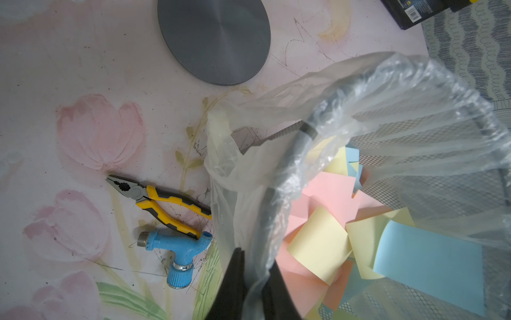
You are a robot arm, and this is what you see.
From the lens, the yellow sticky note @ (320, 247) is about 20.0 centimeters away.
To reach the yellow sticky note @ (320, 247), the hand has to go right.
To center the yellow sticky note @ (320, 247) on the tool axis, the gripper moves 7.6 centimeters right and 8.7 centimeters down.
